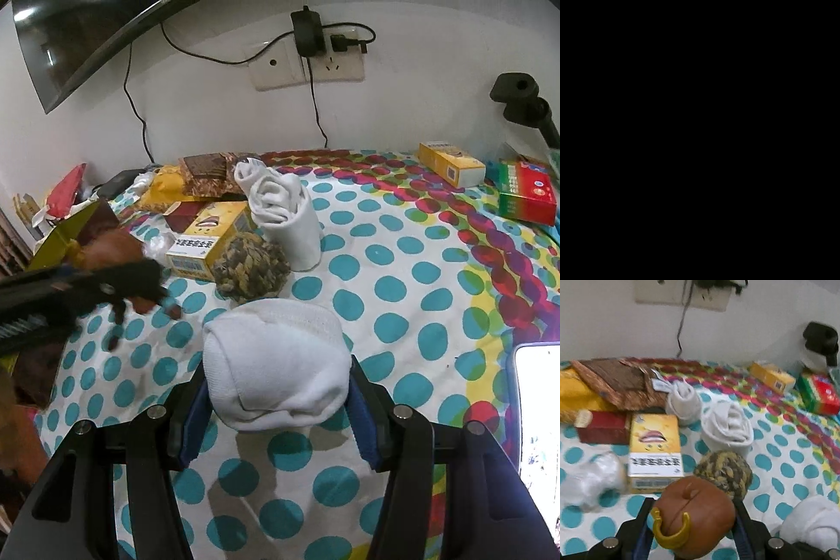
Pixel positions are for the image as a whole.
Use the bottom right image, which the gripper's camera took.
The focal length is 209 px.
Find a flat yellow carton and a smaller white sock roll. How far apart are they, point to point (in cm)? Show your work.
Flat yellow carton: at (656, 456), depth ≈ 20.0 cm
Smaller white sock roll: at (683, 403), depth ≈ 22.2 cm
Difference in the image plane ≈ 6.1 cm
Depth difference = 22.2 − 20.0 = 2.2 cm
Distance = √(difference in the image plane² + depth difference²) = √(6.1² + 2.2²) = 6.5 cm
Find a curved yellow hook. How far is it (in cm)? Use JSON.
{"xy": [673, 541], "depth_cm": 8.1}
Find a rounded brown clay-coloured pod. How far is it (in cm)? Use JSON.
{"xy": [696, 515], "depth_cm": 8.6}
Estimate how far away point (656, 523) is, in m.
0.09
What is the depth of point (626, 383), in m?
0.22
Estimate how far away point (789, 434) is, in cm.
30.3
